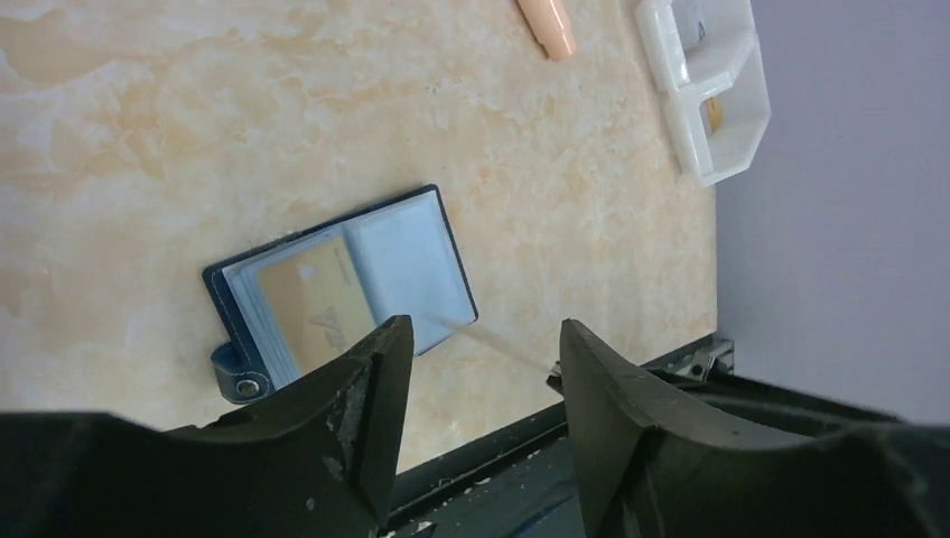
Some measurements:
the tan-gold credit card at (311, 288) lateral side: left
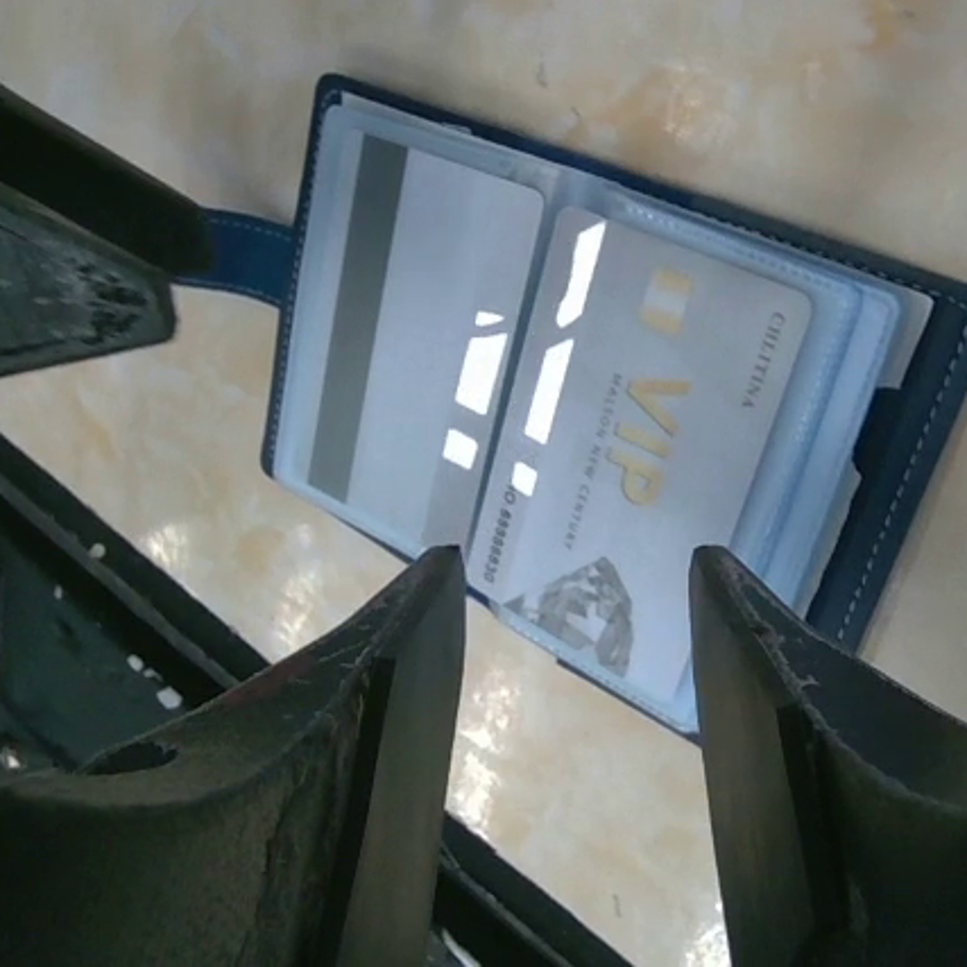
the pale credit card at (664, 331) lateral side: right
